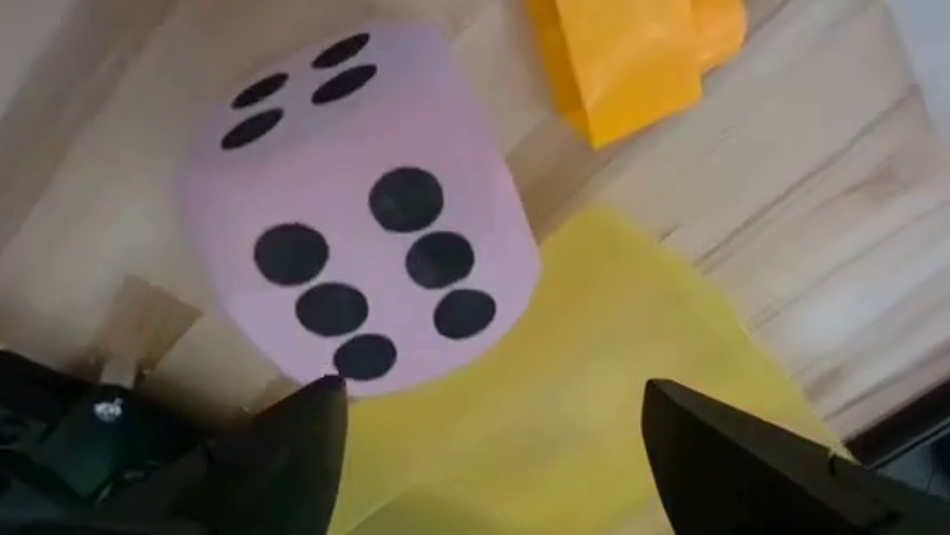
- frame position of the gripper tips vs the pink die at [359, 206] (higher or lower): lower
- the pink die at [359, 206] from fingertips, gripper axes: 2.9cm left, 2.8cm up and 3.7cm forward
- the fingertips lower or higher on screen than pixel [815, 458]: higher
